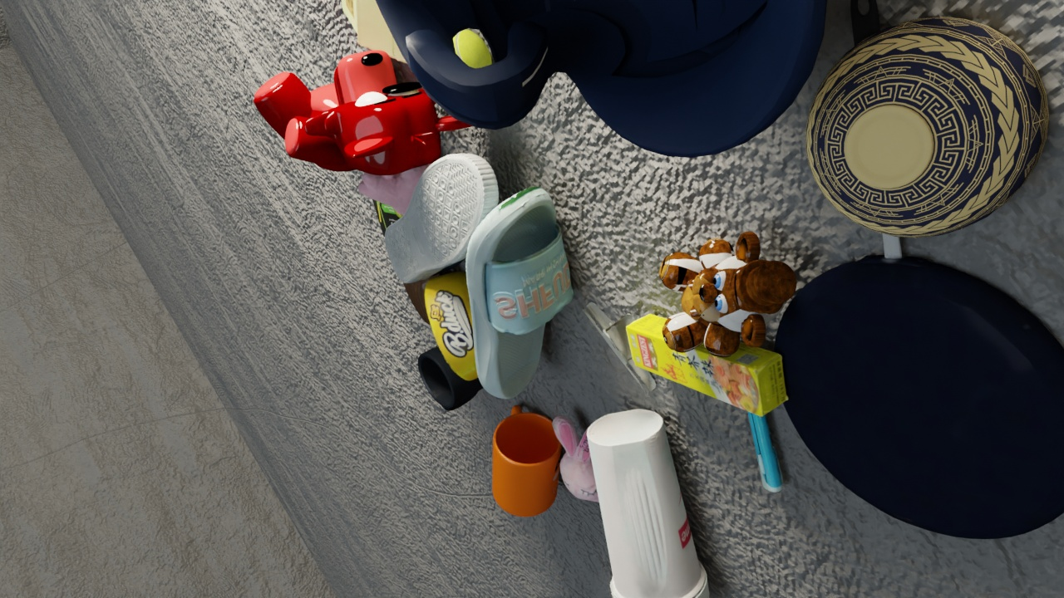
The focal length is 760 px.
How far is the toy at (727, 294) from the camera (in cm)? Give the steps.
Edges: (661, 280), (797, 280)
Real size across the line of sight ≈ 9.5 cm
Size in the image = 797 − 661 = 136 px
Distance = focal length × real size ÷ size in the image = 760 × 9.5 ÷ 136 = 53.1 cm
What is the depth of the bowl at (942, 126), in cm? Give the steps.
Edges: (806, 129), (1047, 129)
Real size across the line of sight ≈ 12.2 cm
Size in the image = 1047 − 806 = 241 px
Distance = focal length × real size ÷ size in the image = 760 × 12.2 ÷ 241 = 38.5 cm
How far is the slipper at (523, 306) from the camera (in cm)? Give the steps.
Edges: (508, 197), (528, 385)
Real size across the line of sight ≈ 17.7 cm
Size in the image = √((528 − 508)² + (385 − 197)²) = 189 px
Distance = focal length × real size ÷ size in the image = 760 × 17.7 ÷ 189 = 71.2 cm
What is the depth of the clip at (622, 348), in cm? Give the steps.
Edges: (590, 301), (653, 390)
Real size across the line of sight ≈ 9.8 cm
Size in the image = √((653 − 590)² + (390 − 301)²) = 109 px
Distance = focal length × real size ÷ size in the image = 760 × 9.8 ÷ 109 = 68.3 cm
